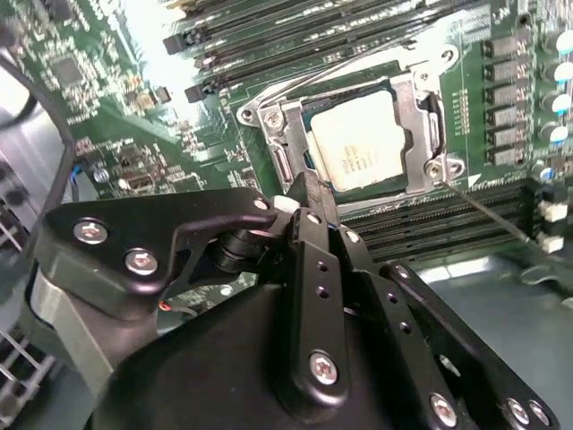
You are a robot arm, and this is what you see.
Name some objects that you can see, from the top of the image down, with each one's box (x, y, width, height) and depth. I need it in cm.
- black memory slot: [204, 0, 199, 62]; 15.1 cm
- green motherboard: [0, 0, 573, 224]; 17.0 cm
- black memory slot: [177, 0, 120, 37]; 14.9 cm
- black memory slot: [200, 11, 251, 84]; 16.4 cm
- black memory slot: [210, 11, 210, 56]; 15.6 cm
- metal CPU socket bracket: [237, 45, 229, 170]; 16.1 cm
- black cable: [0, 55, 75, 204]; 15.8 cm
- cylindrical capacitor: [543, 62, 30, 21]; 15.1 cm
- cylindrical capacitor: [542, 92, 29, 22]; 15.7 cm
- black cable: [0, 94, 38, 38]; 17.9 cm
- cylindrical capacitor: [539, 123, 30, 21]; 16.4 cm
- cylindrical capacitor: [532, 160, 21, 22]; 17.4 cm
- black memory slot: [345, 181, 183, 54]; 19.3 cm
- black memory slot: [355, 196, 164, 41]; 19.5 cm
- black memory slot: [363, 202, 158, 45]; 20.0 cm
- black memory slot: [367, 211, 153, 42]; 20.5 cm
- black memory slot: [369, 222, 137, 40]; 20.2 cm
- black memory slot: [372, 231, 144, 34]; 20.2 cm

